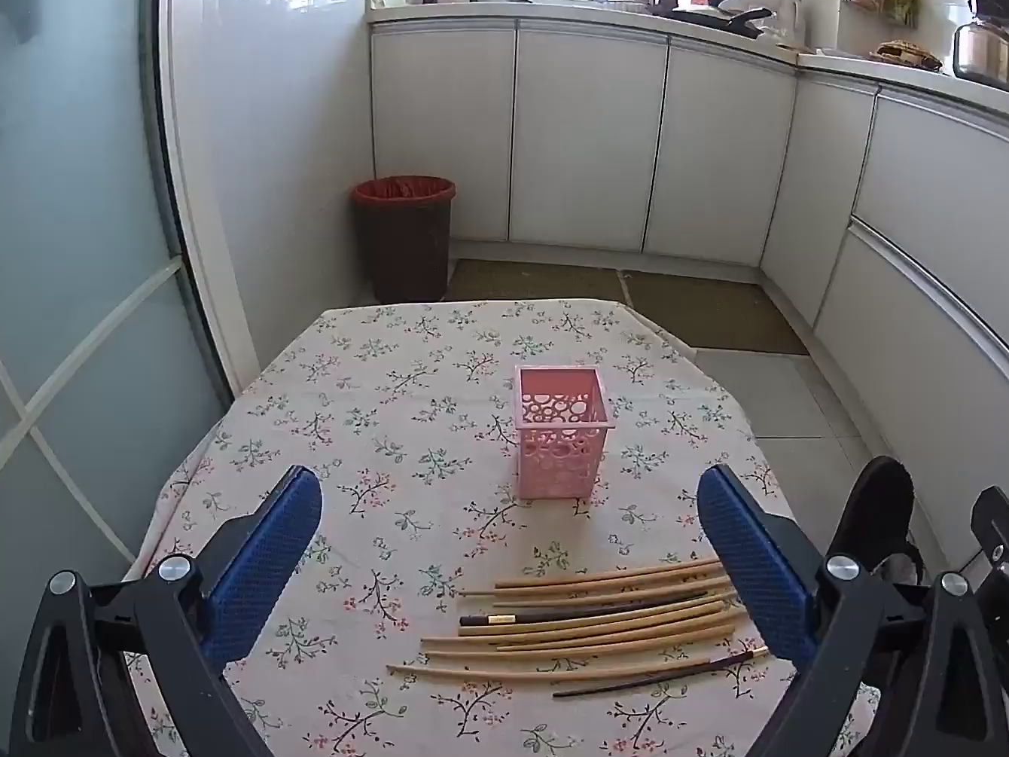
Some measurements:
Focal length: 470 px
<question>How much jaw opening does the small pink perforated plastic basket at pixel (568, 460) require? (in cm) Tell me briefly.</question>
<answer>Approximately 7.0 centimeters.</answer>
<question>What's the depth of the small pink perforated plastic basket at pixel (568, 460) in this frame? (in cm) Answer in a sentence.</question>
<answer>The camera is 37.8 centimeters from the small pink perforated plastic basket at pixel (568, 460).</answer>
<question>What's the biggest dimension of the small pink perforated plastic basket at pixel (568, 460)? (in cm) Tell me briefly.</question>
<answer>About 11.9 centimeters, I think.</answer>
<question>Let me know the depth of the wooden chopstick at pixel (606, 575). (in cm) Answer in a sentence.</question>
<answer>It's about 34.0 centimeters away.</answer>
